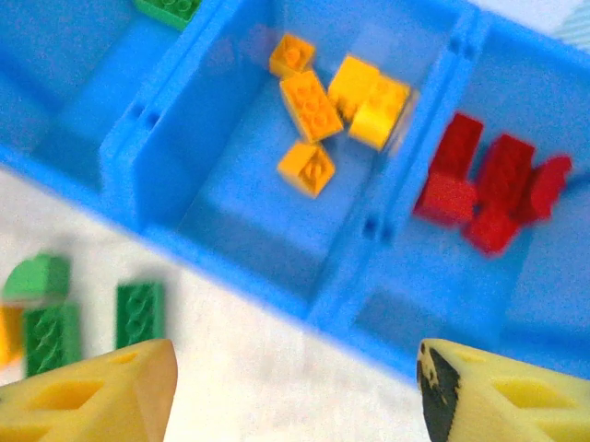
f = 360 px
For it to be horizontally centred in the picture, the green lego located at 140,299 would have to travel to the right.
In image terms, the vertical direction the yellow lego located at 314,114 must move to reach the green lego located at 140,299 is down.
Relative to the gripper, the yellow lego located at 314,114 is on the right.
